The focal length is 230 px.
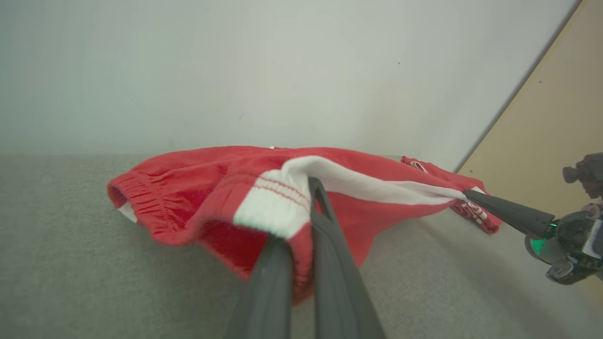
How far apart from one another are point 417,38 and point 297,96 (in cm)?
36.6

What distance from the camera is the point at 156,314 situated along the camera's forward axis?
5.23 inches

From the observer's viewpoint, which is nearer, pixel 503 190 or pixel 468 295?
pixel 468 295

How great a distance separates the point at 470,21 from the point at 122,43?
33.69 inches

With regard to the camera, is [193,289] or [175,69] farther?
[175,69]

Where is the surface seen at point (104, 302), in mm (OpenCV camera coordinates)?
(-115, 72, 128)

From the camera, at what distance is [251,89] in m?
0.44

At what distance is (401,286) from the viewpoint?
0.735 feet

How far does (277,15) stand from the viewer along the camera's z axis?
15.20 inches

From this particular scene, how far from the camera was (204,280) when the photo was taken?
0.526ft

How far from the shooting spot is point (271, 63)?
427 millimetres

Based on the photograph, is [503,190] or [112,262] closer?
[112,262]

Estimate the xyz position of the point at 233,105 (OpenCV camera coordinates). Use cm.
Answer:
(-13.0, -14.3, 43.7)

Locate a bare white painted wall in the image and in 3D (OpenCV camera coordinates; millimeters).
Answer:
(235, 70), at (-117, -194, 402)

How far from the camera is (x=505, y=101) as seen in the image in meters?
1.07

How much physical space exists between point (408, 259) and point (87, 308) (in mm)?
282

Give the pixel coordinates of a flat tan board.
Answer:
(556, 117)

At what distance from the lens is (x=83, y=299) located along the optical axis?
0.409 feet

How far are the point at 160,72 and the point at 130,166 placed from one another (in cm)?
19.5
